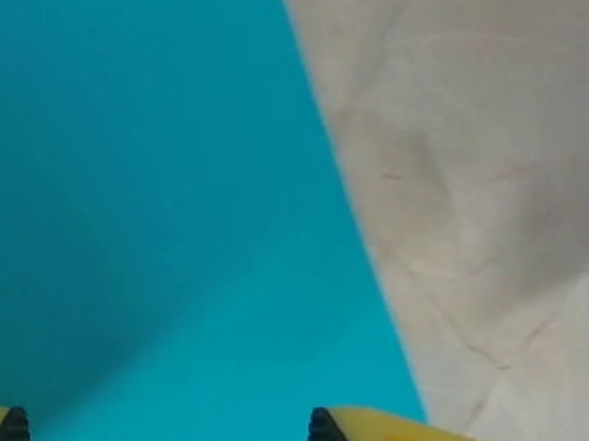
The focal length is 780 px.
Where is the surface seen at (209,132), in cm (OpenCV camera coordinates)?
(-1.3, -1.3, 11.7)

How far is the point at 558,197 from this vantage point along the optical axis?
190 millimetres

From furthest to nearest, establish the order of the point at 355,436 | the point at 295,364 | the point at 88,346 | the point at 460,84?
1. the point at 460,84
2. the point at 295,364
3. the point at 88,346
4. the point at 355,436

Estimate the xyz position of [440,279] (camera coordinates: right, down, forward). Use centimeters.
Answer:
(2.8, 1.1, 16.4)

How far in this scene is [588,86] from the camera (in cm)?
19.1

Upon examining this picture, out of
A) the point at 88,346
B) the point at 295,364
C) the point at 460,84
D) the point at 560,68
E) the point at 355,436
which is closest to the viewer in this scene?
the point at 355,436

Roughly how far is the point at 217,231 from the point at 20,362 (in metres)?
0.036

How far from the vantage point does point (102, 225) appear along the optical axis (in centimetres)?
10.7

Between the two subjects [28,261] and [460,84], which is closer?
[28,261]

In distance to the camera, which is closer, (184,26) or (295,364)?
(184,26)

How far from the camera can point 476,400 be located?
0.589ft

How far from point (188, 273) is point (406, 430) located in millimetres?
45

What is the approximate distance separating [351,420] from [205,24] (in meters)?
0.059

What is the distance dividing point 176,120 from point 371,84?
0.042m

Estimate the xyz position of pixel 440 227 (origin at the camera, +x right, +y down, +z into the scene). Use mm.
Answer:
(28, 1, 161)

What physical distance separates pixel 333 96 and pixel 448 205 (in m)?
0.040

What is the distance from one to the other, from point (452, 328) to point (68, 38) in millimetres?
104

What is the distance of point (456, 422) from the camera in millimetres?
175

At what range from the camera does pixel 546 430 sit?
0.202 metres

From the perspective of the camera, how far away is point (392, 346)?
15.6 centimetres

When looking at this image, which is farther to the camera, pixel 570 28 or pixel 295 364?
pixel 570 28

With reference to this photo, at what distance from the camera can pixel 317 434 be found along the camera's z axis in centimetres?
9.3

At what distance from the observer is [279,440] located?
5.45 inches
